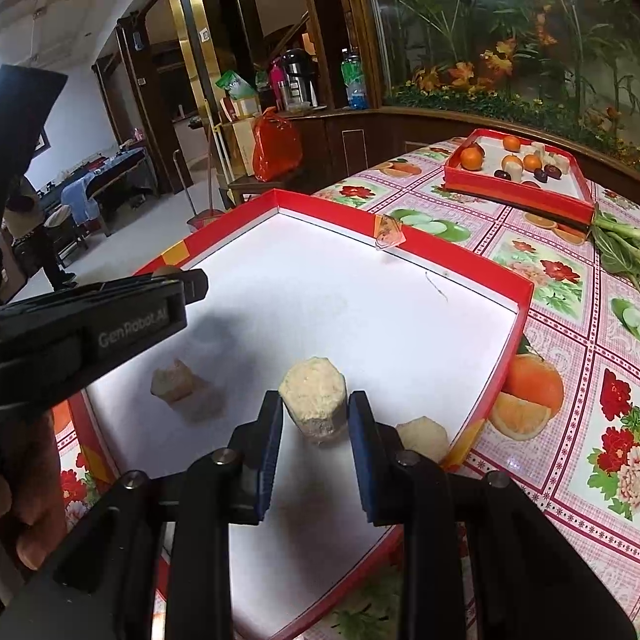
The real-world distance between the pale chunk seen at x=312, y=390 and the tray seen at x=421, y=323 is approximately 4.1 in.
To fit around the pale chunk seen at x=312, y=390, the fingers should spread 0.9 in.
The distance from the camera to the tray seen at x=421, y=323 is 7.3 in.
Judging by eye, the pale chunk seen at x=312, y=390 is 4.4 in from the camera.
